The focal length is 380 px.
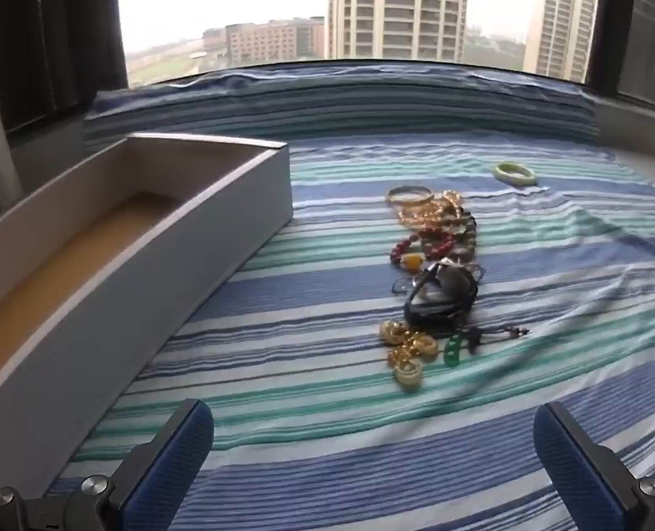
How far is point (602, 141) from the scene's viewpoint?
806 mm

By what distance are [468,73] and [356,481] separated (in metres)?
0.824

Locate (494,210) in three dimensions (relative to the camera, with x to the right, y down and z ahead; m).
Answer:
(0.231, -0.081, 0.496)

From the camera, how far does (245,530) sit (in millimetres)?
198

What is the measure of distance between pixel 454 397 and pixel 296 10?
33.97 inches

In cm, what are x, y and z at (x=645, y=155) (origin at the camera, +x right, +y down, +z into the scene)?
(90.6, -34.9, 79.4)

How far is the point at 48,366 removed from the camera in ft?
0.693

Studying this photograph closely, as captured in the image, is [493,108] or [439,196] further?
[493,108]

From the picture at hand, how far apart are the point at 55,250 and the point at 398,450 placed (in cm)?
52.8

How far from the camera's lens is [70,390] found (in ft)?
0.760

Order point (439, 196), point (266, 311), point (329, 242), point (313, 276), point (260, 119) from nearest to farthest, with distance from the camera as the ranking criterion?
point (266, 311), point (313, 276), point (329, 242), point (439, 196), point (260, 119)

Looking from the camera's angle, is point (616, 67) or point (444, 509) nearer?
point (444, 509)

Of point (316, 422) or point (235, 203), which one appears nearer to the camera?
point (316, 422)

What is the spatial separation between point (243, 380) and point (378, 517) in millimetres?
152

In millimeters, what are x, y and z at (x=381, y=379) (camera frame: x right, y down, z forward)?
(42, 90, 292)

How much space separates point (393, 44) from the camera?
81.6 centimetres

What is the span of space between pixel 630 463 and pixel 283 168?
45.7 cm

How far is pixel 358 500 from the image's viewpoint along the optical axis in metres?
0.213

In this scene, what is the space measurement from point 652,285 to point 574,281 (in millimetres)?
135

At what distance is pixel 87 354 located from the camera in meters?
0.246

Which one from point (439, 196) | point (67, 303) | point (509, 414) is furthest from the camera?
point (439, 196)

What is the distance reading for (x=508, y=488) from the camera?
0.678 feet

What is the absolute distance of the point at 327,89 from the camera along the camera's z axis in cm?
70.2
